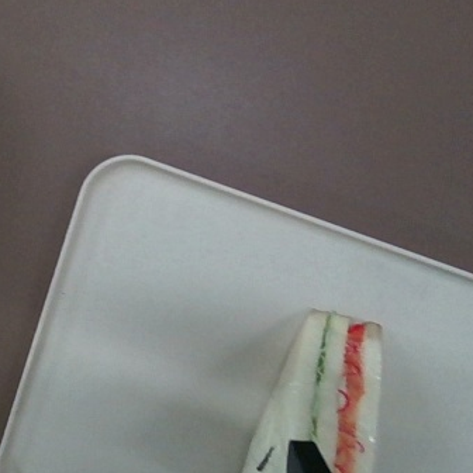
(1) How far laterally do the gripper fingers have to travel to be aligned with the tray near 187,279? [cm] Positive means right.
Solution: +2.4
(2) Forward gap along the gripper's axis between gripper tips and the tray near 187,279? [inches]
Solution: 8.2
